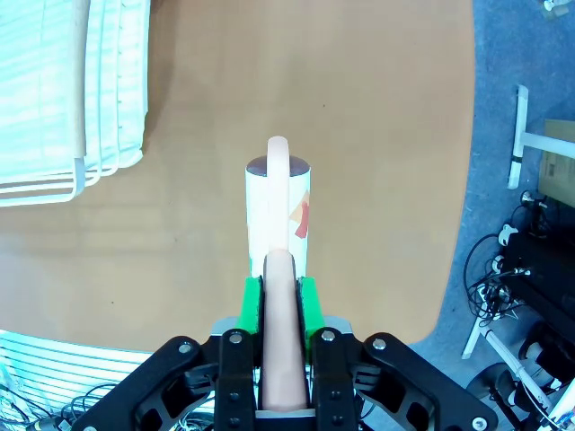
> Of the spot at (69, 268) and the spot at (129, 160), which is a longer way from the camera?
The spot at (69, 268) is the farther one.
> the depth at the spot at (234, 189)?
Depth: 36.6 cm.
> What depth does the camera see the spot at (317, 218) at?
Close to 38.7 cm.
